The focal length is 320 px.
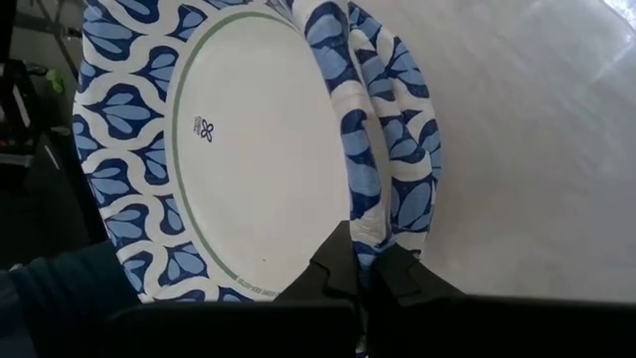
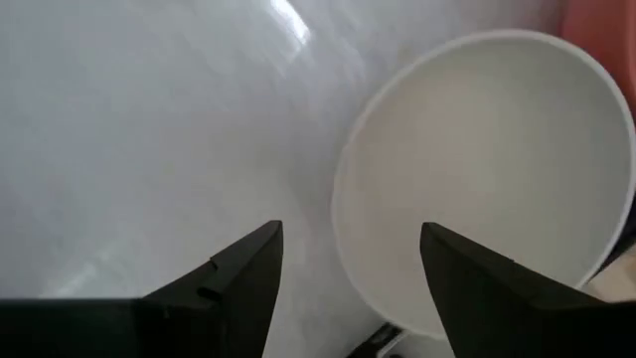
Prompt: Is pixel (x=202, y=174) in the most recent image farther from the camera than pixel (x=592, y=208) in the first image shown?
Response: Yes

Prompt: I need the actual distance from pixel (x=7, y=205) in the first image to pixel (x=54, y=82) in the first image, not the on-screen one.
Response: About 187.2 centimeters

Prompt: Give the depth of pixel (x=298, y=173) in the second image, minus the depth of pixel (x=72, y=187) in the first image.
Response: -85.9 centimeters

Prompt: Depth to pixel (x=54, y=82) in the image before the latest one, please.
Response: About 251.4 centimeters

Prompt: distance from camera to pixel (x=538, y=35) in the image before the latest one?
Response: About 11.7 centimeters

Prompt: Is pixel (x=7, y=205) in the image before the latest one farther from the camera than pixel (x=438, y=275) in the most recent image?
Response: Yes

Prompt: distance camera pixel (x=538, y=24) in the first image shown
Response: About 11.7 centimeters

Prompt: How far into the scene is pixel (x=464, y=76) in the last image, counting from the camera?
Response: About 17.9 centimeters

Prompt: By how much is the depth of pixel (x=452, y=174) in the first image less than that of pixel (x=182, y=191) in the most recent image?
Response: 3.5 centimeters

